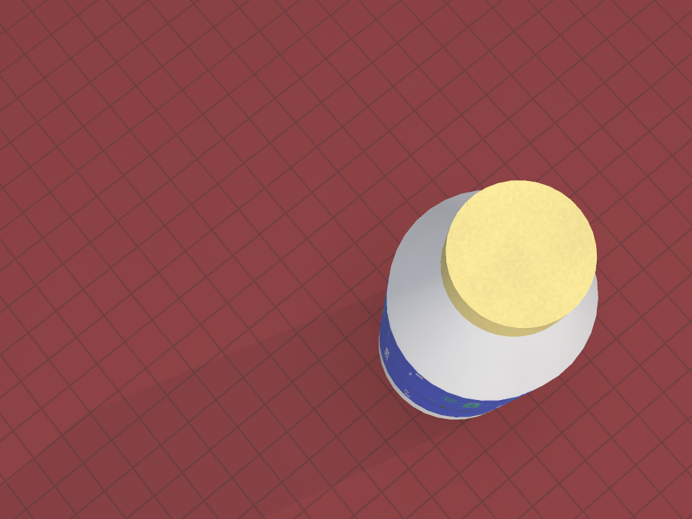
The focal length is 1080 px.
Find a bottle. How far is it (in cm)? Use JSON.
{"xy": [488, 299], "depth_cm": 21.3}
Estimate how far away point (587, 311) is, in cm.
24.8
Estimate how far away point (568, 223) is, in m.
0.21
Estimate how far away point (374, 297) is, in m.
0.36
